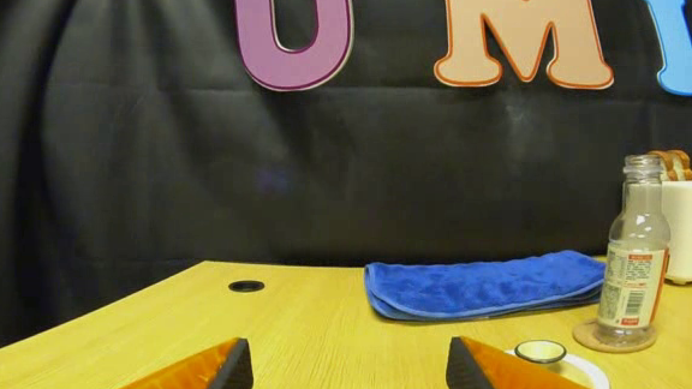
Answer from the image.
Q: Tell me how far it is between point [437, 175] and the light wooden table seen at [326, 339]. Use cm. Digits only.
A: 36.1
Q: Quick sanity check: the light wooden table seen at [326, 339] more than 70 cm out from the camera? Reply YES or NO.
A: NO
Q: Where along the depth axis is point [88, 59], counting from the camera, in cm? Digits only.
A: 56.9
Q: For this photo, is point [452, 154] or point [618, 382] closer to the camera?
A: point [618, 382]
